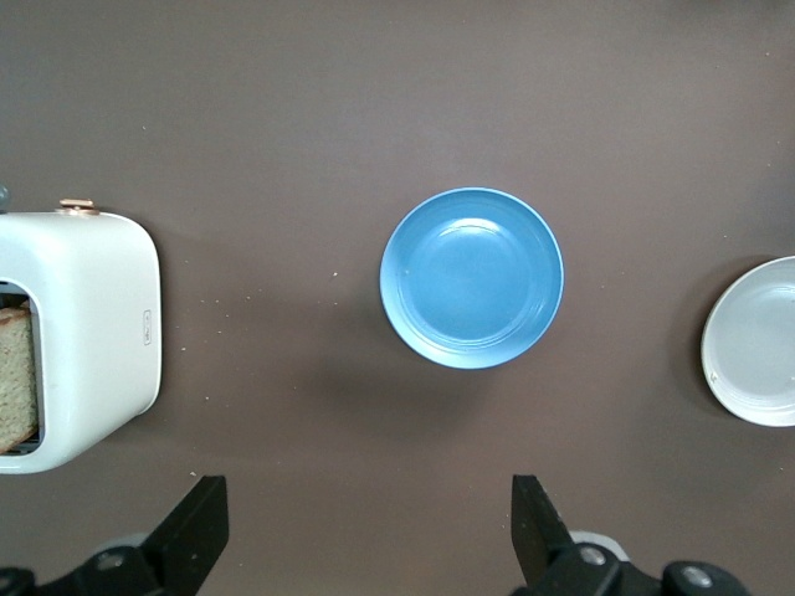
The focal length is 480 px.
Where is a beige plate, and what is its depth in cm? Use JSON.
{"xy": [758, 360], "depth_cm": 55.2}
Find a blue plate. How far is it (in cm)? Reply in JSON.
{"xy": [471, 278], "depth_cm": 54.1}
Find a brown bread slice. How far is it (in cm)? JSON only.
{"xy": [15, 379], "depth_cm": 38.7}
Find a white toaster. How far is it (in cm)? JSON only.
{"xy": [88, 335], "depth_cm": 41.7}
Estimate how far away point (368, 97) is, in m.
0.514
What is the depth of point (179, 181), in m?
0.529
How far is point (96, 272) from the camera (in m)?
0.424
